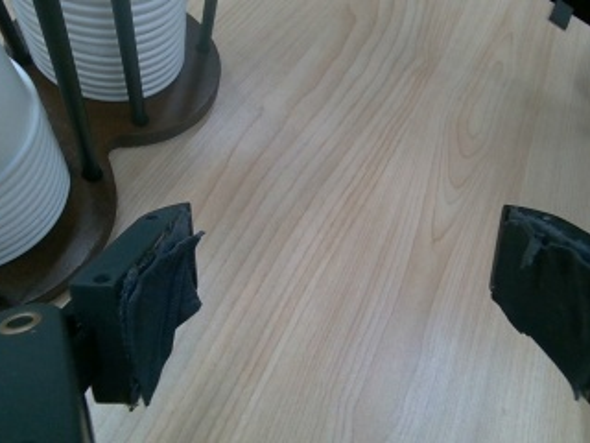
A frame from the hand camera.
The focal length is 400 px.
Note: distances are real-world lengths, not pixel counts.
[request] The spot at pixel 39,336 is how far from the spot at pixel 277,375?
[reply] 129 mm
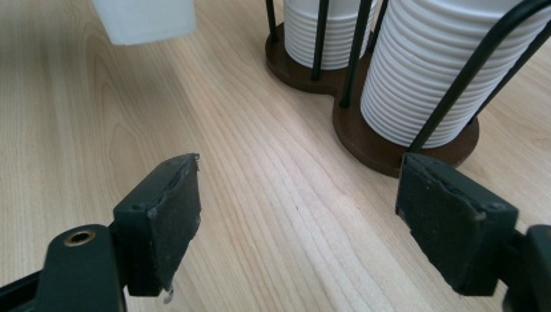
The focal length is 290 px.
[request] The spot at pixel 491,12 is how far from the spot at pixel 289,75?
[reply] 152 mm
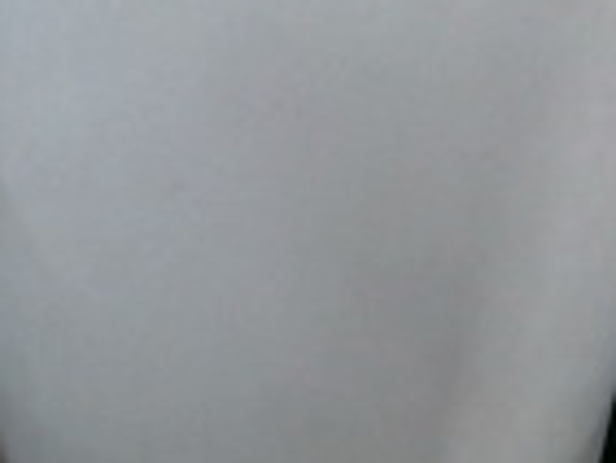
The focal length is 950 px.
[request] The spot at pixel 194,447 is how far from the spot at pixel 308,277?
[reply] 16 mm
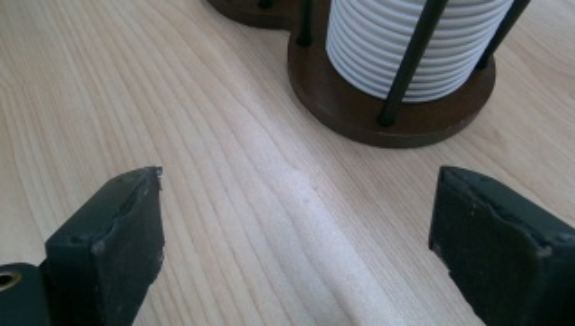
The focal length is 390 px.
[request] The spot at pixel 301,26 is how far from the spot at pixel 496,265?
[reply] 159 mm
